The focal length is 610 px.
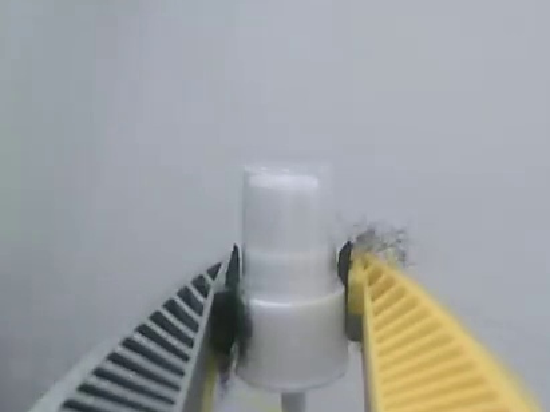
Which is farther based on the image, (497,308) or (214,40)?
(214,40)

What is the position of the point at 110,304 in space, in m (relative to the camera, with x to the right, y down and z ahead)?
(-0.210, 0.125, 0.810)

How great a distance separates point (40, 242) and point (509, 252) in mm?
703

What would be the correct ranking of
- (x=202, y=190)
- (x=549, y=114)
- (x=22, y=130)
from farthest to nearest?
(x=22, y=130) → (x=202, y=190) → (x=549, y=114)

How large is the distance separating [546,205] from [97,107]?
0.640m

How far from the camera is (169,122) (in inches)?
30.31

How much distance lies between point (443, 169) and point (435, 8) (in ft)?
0.486

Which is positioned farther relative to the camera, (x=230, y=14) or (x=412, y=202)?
(x=230, y=14)

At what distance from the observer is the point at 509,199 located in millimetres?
469

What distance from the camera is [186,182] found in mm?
736

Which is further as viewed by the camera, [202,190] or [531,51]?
[202,190]

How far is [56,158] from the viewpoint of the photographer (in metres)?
0.929

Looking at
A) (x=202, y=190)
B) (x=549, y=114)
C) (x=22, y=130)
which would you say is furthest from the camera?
(x=22, y=130)

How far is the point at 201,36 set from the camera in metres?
0.746

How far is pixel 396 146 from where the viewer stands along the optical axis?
21.34 inches

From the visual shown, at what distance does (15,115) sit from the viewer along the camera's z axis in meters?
1.009

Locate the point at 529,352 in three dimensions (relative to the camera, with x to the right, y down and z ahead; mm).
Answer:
(188, 108, 450)

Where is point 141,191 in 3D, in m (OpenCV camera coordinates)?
(-0.170, -0.019, 0.792)

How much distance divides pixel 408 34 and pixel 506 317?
263 mm

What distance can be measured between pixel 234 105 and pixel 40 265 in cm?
42.7

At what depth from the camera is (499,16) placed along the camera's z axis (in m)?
0.487

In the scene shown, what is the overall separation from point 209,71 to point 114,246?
0.265 m

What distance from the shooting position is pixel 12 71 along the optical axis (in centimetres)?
102.6
